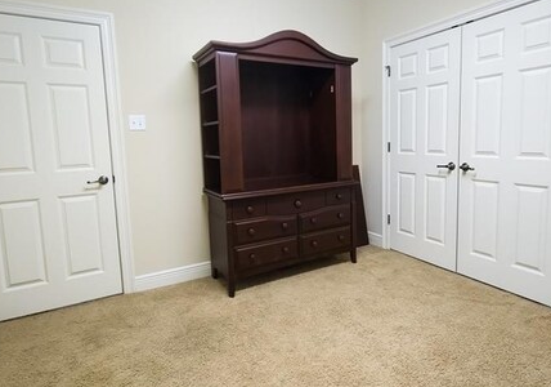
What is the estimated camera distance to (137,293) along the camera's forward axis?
2988 millimetres

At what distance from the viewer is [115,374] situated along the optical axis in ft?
6.47

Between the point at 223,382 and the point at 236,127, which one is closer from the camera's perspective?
the point at 223,382

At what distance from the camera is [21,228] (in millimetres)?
2646

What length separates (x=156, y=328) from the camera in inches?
95.8

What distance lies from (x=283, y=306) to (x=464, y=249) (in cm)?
154

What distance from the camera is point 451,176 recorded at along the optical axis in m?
3.00

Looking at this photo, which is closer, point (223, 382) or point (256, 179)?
point (223, 382)

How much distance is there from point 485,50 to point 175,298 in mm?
2923

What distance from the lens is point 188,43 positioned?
9.89 ft

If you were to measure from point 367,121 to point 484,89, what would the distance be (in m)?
1.29

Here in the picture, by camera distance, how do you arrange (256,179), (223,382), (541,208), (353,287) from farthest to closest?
(256,179)
(353,287)
(541,208)
(223,382)

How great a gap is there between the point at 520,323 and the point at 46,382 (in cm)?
266

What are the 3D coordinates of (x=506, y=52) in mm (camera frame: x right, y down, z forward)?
(1613, -983, 2506)

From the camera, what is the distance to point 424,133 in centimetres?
319

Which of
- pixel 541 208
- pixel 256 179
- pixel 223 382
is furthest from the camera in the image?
pixel 256 179

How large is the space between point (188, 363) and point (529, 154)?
8.22 feet

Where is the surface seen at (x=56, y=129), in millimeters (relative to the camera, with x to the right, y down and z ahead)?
(-1488, -437, 2668)

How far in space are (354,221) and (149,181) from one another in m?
1.75

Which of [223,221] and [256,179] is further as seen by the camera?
[256,179]

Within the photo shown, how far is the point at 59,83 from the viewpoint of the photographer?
2.64 m

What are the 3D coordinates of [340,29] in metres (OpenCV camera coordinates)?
(0.66, -1.64, 3.71)

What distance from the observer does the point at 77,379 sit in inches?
76.8
